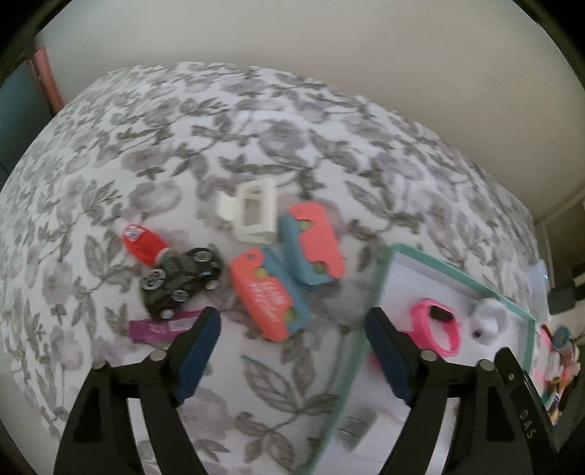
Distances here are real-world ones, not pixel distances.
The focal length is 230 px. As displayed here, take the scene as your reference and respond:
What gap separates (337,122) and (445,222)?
19.5 centimetres

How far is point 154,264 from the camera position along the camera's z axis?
160mm

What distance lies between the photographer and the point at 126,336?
148 millimetres

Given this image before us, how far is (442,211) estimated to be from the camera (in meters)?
0.231

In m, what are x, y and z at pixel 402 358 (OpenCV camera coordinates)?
(0.041, 0.040, 0.069)

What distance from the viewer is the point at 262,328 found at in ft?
0.504

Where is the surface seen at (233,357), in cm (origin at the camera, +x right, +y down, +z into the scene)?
(-4.5, 8.3, 15.7)

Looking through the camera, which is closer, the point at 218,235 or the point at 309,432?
the point at 309,432

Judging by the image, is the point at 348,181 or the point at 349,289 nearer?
the point at 349,289

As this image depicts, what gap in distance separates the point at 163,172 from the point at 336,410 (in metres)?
0.287

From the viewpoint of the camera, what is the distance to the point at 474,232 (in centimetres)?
22.8

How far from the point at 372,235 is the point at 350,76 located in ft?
1.068

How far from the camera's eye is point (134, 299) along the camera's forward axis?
0.161 m

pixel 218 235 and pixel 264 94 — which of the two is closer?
pixel 218 235

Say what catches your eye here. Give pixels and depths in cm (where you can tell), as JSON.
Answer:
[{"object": "teal-rimmed tray", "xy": [365, 328]}, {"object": "black toy car", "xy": [178, 281], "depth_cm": 14.6}, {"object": "white clip", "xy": [252, 212], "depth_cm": 17.7}]

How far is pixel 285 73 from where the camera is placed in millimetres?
319

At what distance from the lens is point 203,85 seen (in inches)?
11.37

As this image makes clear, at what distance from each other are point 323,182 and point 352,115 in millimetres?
156
